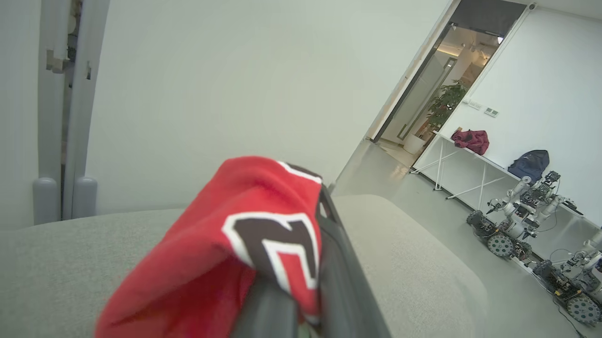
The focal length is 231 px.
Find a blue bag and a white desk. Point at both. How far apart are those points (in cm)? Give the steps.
Blue bag: at (528, 165), depth ~ 254.3 cm
White desk: at (500, 167), depth ~ 277.8 cm
Difference across the image ~ 15.3 cm
Depth difference = 277.8 - 254.3 = 23.5 cm
Straight-line distance = sqrt(difference across the image**2 + depth difference**2) = sqrt(15.3**2 + 23.5**2) = 28.0 cm
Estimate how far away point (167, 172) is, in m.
0.641
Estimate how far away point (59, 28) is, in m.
0.361
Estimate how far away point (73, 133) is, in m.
0.462
